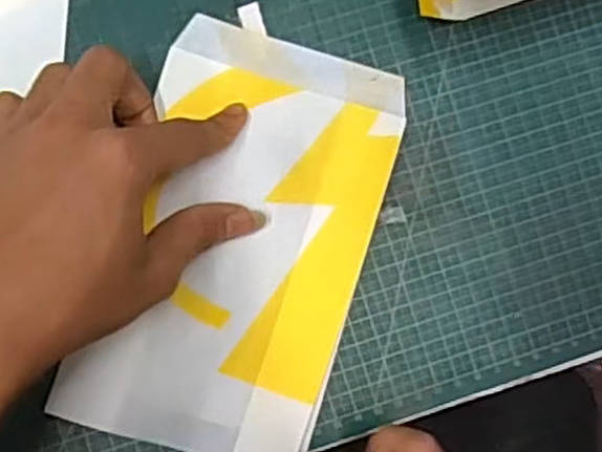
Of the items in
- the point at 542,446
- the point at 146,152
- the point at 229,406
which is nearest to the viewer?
the point at 146,152

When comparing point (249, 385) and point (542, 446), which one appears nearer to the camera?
point (249, 385)

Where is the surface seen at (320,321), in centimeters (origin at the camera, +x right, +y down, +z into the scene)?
(0.9, 4.4, 35.8)

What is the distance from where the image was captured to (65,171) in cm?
28.1

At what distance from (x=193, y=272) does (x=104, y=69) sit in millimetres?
97

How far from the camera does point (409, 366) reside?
1.191 feet

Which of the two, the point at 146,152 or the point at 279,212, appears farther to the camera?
the point at 279,212

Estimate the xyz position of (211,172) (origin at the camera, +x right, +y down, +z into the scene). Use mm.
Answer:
(-41, -25, 360)

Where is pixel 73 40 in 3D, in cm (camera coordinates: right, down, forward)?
(-10.5, -8.6, 36.4)

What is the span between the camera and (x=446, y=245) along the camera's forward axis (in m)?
0.37

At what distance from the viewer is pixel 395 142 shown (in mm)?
355

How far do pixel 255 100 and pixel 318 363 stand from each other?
125 millimetres

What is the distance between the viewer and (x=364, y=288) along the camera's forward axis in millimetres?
365

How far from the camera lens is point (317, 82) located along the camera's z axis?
36.6cm

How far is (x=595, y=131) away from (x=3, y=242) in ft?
0.89

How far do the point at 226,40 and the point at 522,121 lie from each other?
14.6 cm

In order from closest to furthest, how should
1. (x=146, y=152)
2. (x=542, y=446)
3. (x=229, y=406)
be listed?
(x=146, y=152), (x=229, y=406), (x=542, y=446)

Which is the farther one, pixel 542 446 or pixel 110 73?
pixel 542 446

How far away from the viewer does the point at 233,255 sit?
0.36 meters

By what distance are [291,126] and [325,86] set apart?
0.080 feet

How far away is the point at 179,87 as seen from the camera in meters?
0.36

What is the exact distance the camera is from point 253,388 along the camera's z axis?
13.96 inches

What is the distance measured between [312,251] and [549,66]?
0.480 feet
